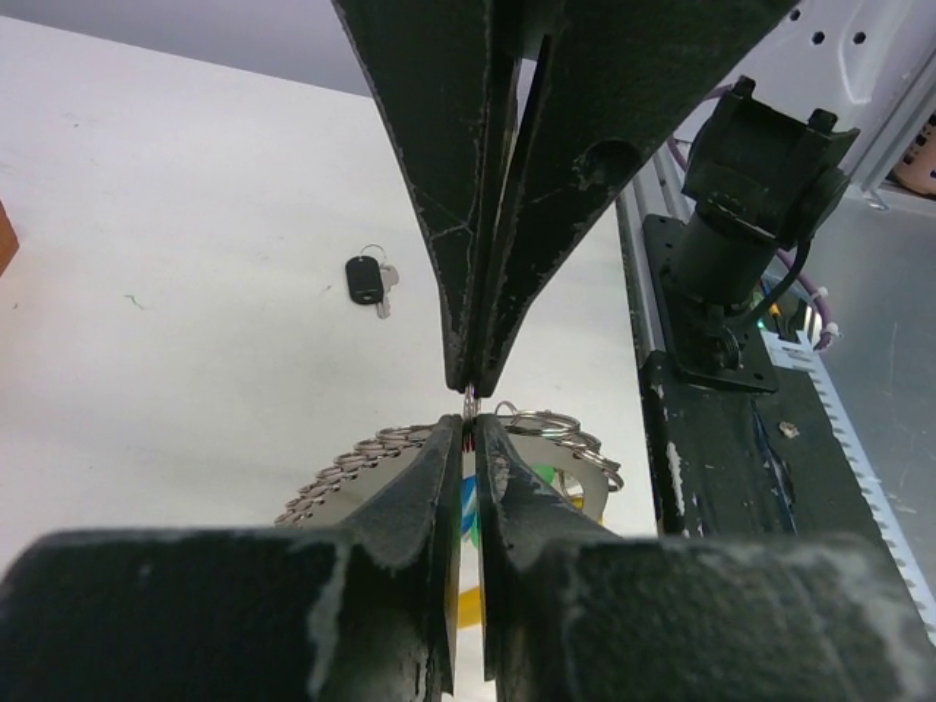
How far forward must the end effector still travel before its fingertips draw level with the black key at 366,285?
(1) 360 millimeters
(2) 188 millimeters
(3) 99 millimeters
(4) 688 millimeters
2

Sideways, where's the black key at 366,285 compared to the fingertips?
(1) 68 millimeters right
(2) 68 millimeters left
2

